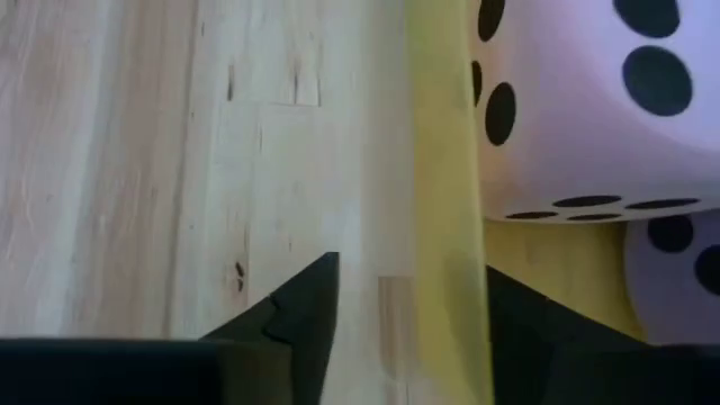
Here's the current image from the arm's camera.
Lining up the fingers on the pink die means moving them 4.4 centimetres right and 5.4 centimetres up.
